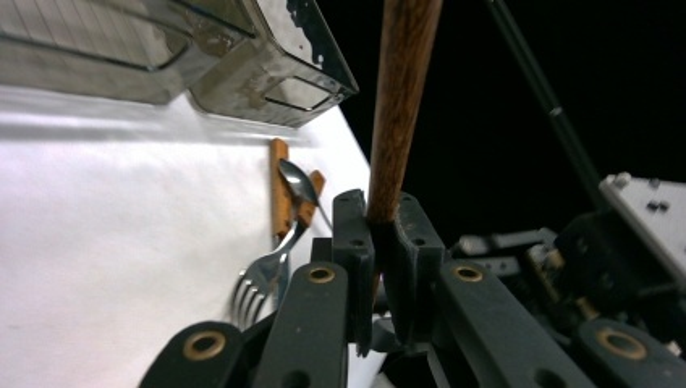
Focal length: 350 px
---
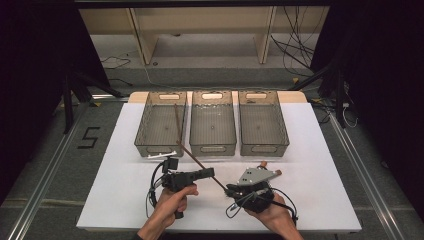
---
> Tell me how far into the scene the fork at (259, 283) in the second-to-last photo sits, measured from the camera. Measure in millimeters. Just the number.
219
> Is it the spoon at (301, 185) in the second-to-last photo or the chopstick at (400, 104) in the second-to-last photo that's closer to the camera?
chopstick
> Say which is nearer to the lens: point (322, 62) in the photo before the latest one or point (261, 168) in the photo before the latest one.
point (261, 168) in the photo before the latest one
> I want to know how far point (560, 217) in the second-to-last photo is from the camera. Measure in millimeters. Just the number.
1003
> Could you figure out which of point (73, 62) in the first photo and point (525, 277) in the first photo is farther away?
point (525, 277) in the first photo
